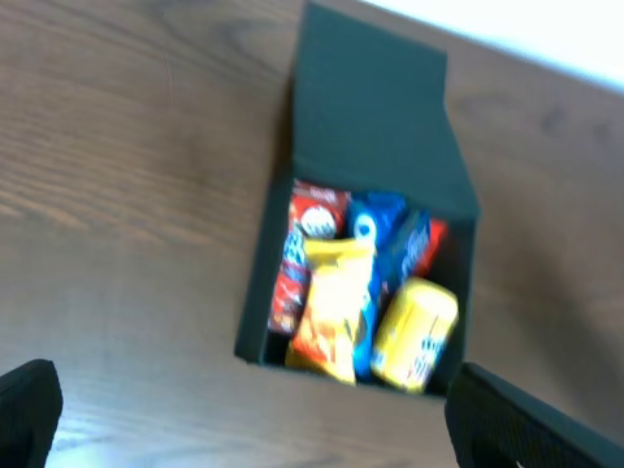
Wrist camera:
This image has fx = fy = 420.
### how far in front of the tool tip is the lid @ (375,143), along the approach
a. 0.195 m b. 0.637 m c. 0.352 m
c

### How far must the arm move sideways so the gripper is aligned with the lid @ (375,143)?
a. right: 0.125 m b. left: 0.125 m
a

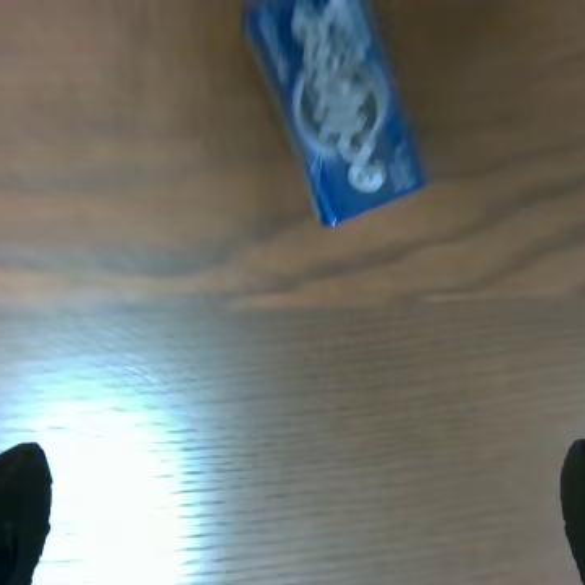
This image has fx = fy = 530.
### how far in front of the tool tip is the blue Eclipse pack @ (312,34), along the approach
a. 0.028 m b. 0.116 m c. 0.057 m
b

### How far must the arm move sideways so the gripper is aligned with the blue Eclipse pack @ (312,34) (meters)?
Right: 0.004 m

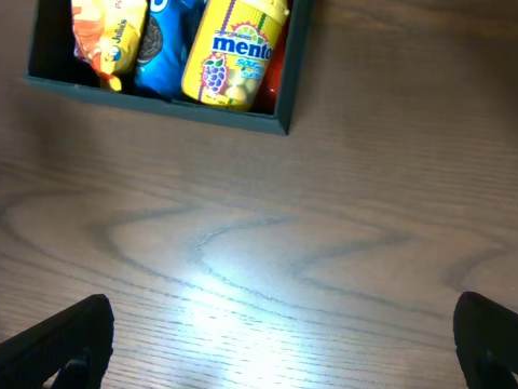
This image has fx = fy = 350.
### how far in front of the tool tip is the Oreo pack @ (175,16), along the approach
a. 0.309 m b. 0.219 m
b

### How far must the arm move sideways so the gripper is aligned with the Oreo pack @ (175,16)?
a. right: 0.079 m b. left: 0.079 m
b

